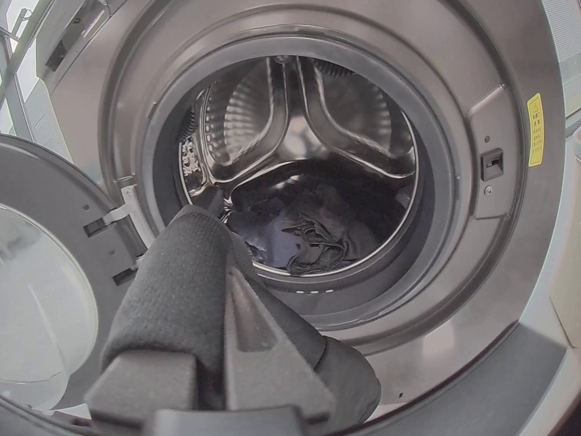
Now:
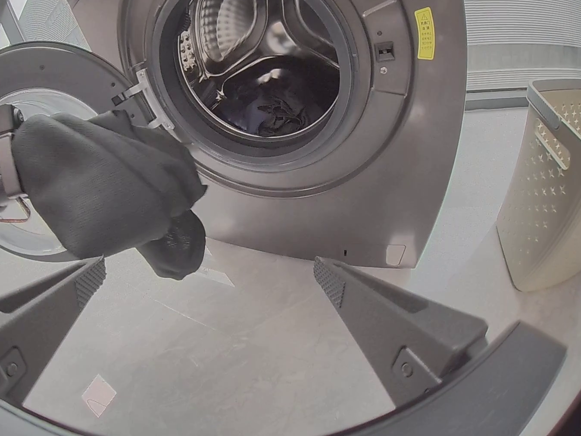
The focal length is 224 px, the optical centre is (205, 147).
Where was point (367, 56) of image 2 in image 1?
[468, 171]
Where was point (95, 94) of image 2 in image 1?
[61, 218]
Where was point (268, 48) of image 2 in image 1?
[286, 149]
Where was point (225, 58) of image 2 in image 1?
[235, 161]
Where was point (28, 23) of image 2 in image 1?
[30, 100]
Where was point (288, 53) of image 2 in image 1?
[312, 156]
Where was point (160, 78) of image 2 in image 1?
[153, 197]
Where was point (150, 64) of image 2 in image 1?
[140, 178]
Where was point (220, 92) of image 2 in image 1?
[228, 201]
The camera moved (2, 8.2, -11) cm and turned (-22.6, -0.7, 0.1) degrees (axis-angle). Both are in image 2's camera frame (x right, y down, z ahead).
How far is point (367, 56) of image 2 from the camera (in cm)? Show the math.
Match in image 1: (468, 171)
Lens distortion: too large to triangulate
Depth by eye ≈ 21.4 cm
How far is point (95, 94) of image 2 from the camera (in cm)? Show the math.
Match in image 1: (61, 218)
Lens distortion: too large to triangulate
Depth by eye ≈ 36.8 cm
